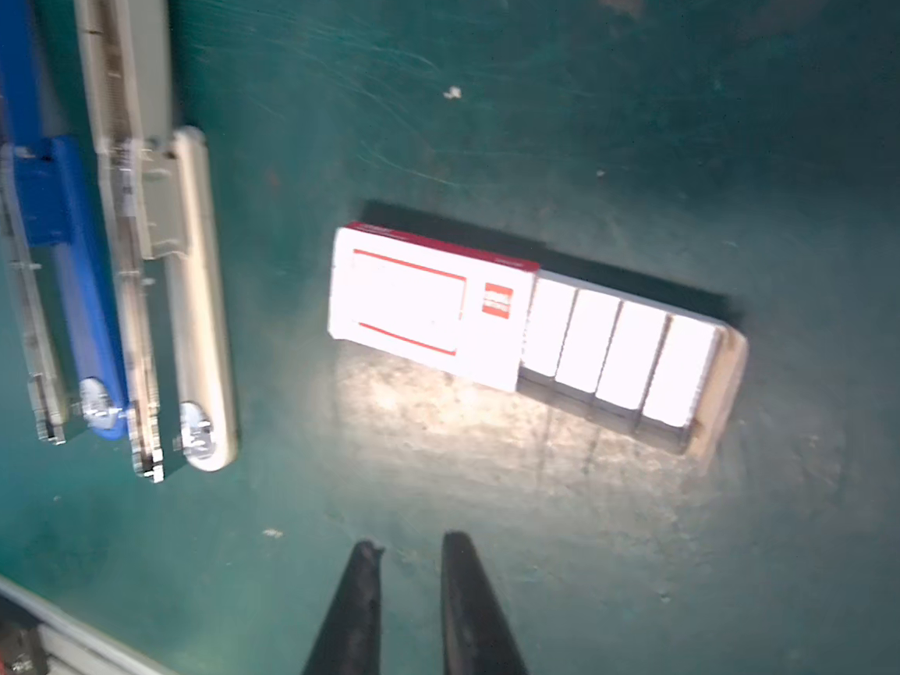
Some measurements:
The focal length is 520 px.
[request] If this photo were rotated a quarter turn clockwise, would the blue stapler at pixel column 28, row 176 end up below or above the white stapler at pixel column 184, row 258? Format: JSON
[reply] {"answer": "above"}
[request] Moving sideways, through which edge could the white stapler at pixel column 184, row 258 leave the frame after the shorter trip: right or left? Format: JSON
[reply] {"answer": "left"}
